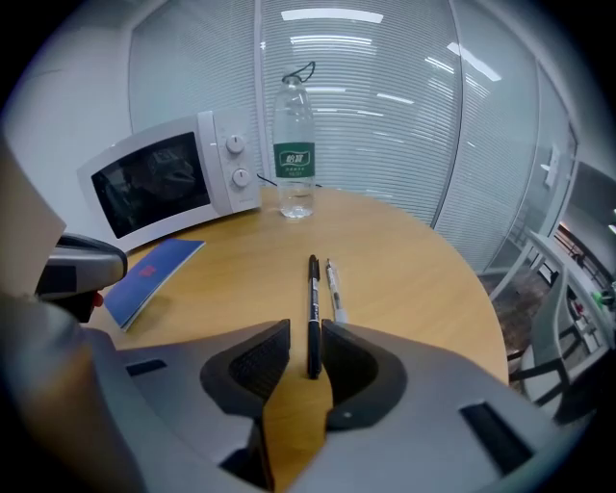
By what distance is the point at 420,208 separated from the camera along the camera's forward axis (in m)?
0.744

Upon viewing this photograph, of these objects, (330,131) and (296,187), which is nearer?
(296,187)

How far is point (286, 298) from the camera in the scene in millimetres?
160

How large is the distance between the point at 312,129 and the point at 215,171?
0.219m

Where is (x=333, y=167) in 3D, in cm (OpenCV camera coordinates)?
(13.2, -40.9, 67.8)

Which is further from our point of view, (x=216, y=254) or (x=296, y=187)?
(x=296, y=187)

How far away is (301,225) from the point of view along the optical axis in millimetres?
308

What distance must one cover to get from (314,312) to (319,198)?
0.404 metres

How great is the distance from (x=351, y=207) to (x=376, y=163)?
464mm

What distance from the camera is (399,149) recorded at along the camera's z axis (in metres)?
0.589

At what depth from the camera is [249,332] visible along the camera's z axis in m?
0.079

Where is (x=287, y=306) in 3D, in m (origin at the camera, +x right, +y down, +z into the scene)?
(-0.022, 0.065, 0.152)

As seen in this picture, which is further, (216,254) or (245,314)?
(216,254)

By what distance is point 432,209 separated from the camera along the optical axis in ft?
2.416

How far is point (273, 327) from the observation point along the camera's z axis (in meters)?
0.092

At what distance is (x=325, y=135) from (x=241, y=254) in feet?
2.266

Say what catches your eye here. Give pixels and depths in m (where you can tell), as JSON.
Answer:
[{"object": "clear water bottle", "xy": [295, 159]}, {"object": "round wooden table", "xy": [414, 280], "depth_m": 0.172}, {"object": "black pen", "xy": [313, 309], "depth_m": 0.142}, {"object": "clear-barrelled pen", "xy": [334, 288]}, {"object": "blue booklet", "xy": [155, 274]}, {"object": "white microwave", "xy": [174, 188]}]

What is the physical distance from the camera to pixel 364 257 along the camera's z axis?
216 mm
